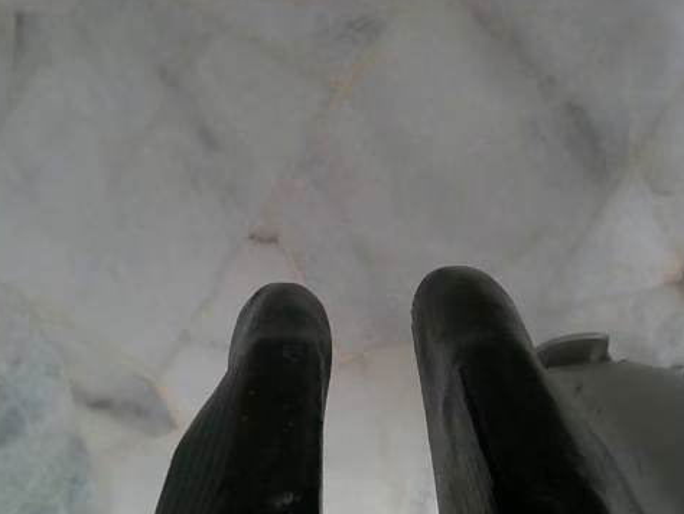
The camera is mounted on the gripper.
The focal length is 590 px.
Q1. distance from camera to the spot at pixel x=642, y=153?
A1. 60.3 centimeters

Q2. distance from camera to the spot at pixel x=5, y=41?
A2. 65.1 centimeters

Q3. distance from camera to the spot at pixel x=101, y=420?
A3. 63.1 centimeters

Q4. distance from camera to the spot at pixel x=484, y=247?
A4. 61.2 centimeters

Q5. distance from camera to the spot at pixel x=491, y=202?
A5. 61.2 centimeters

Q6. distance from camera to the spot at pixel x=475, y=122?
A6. 61.2 centimeters

